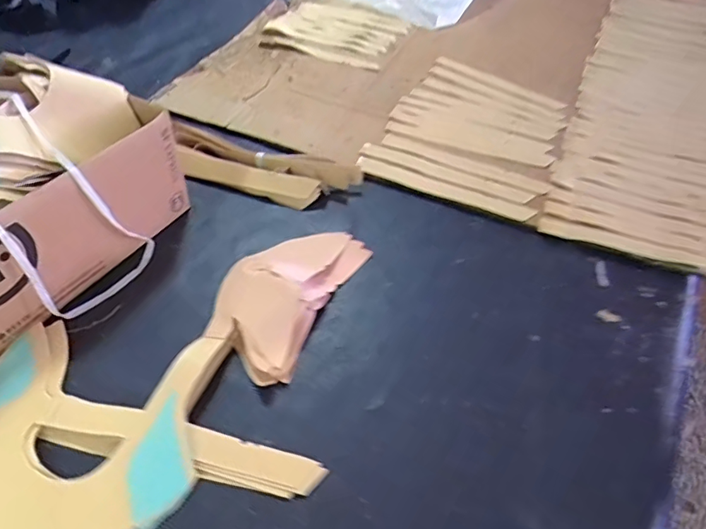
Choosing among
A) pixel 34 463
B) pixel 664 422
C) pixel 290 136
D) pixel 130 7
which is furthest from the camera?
pixel 130 7

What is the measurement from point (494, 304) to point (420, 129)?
0.23 metres

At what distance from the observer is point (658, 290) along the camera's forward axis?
40.9 cm

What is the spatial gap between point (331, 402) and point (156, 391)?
114 mm

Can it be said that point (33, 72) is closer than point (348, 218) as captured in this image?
Yes

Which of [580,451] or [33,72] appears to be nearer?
[580,451]

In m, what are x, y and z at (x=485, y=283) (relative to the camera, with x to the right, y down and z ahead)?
(0.111, 0.016, 0.414)

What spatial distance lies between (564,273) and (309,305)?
0.725 ft

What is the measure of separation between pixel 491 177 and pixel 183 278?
1.003ft

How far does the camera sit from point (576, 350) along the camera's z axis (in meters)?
0.37

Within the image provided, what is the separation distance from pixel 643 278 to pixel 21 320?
485 millimetres

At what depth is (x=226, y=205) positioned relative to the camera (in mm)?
459

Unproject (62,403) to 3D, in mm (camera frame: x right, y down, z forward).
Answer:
(-188, 90, 319)

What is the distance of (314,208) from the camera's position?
0.46m

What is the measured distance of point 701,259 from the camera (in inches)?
16.46

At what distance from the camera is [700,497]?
1.07 metres

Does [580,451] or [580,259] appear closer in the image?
[580,451]

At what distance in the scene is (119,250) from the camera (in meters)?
0.39

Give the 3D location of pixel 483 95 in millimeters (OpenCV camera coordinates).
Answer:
(155, -201, 587)

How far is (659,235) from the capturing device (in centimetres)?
43.9

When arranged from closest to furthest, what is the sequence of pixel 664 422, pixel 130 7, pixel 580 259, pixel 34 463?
1. pixel 34 463
2. pixel 664 422
3. pixel 580 259
4. pixel 130 7

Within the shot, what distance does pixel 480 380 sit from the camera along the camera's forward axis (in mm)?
349

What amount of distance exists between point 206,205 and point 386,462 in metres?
0.28
